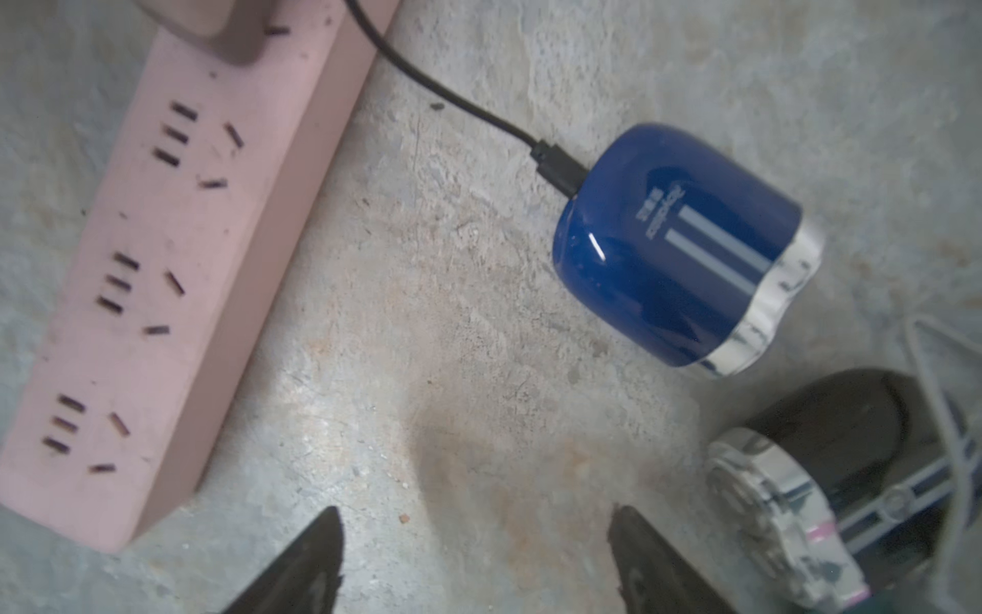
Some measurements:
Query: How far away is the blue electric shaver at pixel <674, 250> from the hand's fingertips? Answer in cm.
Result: roughly 8.9 cm
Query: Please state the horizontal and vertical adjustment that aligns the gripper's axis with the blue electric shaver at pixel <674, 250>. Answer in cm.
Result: right: 5.4 cm, up: 6.2 cm
